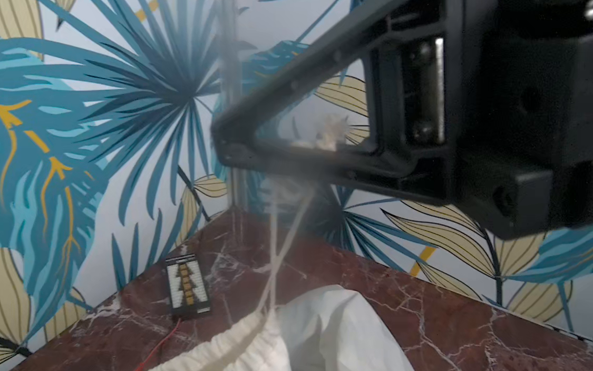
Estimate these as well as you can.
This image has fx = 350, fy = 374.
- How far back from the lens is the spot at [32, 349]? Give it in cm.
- It's roughly 48.5 cm from the lens.
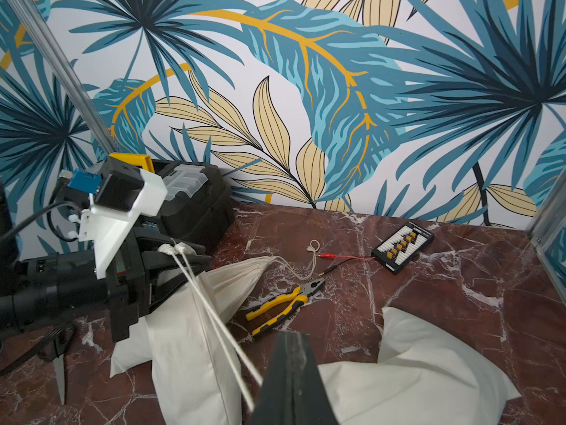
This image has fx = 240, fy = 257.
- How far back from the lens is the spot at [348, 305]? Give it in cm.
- It's roughly 48.2 cm from the lens.
